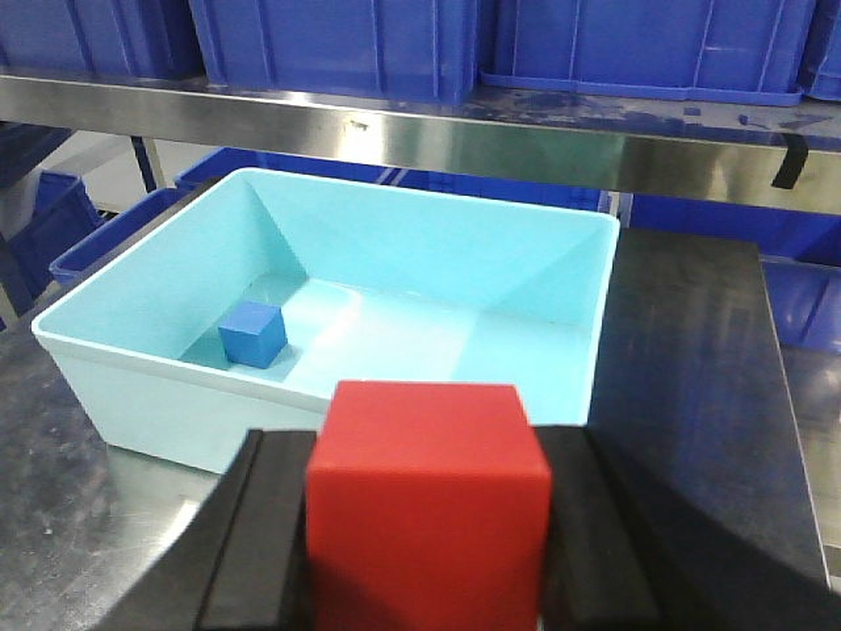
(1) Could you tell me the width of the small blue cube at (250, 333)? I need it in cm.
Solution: 5.5 centimetres
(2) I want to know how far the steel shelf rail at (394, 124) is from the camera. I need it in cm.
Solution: 66.6 centimetres
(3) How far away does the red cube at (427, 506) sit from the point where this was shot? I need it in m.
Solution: 0.088 metres
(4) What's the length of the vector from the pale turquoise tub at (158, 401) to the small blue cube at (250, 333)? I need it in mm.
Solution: 105 millimetres
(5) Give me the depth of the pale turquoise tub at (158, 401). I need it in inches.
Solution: 14.9 inches
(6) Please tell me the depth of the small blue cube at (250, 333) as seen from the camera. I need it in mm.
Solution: 474 millimetres
